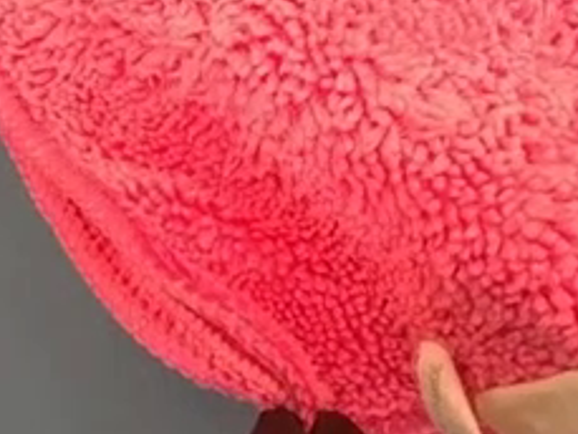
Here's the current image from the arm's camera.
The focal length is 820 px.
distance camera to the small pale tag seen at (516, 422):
11 cm
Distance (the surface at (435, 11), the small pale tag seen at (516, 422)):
6 cm
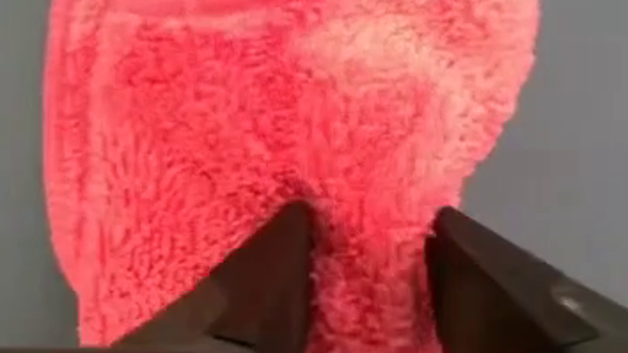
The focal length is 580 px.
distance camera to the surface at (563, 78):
18 cm
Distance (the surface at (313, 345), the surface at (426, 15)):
7 cm
